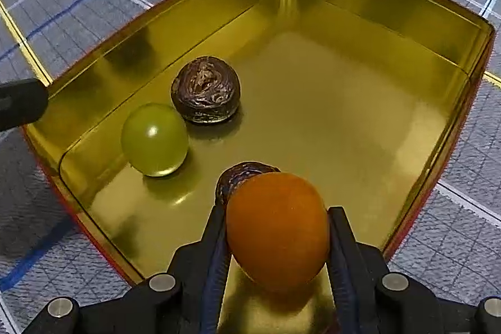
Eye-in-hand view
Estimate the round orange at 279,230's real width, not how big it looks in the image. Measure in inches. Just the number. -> 1.2
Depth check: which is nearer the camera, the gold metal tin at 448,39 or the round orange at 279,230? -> round orange
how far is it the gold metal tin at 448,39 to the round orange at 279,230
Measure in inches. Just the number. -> 7.7
